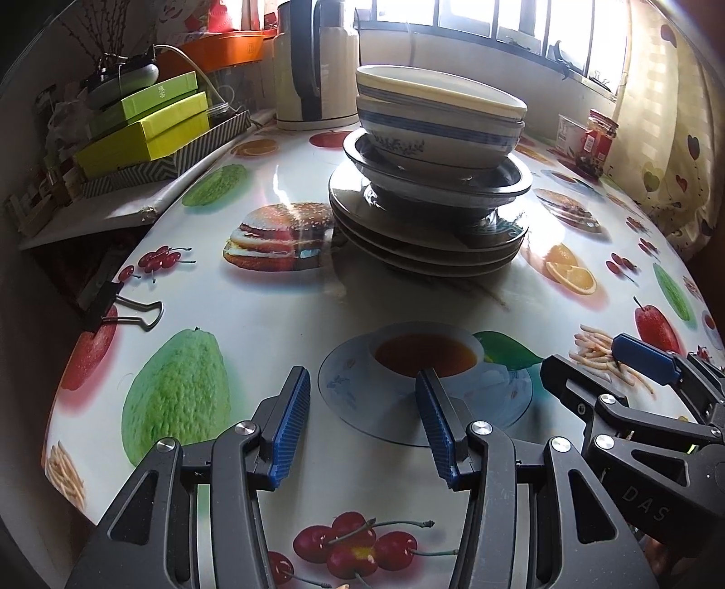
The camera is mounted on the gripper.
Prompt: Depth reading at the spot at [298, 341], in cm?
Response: 14.1 cm or so.

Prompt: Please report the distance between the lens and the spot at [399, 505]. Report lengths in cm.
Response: About 9.2 cm.

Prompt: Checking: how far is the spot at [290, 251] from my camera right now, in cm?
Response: I'd say 18.5 cm.

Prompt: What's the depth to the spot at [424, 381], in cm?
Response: Approximately 10.7 cm.

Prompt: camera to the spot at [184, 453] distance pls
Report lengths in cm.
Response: Its depth is about 6.5 cm.

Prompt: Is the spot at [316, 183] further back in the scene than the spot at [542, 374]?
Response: yes

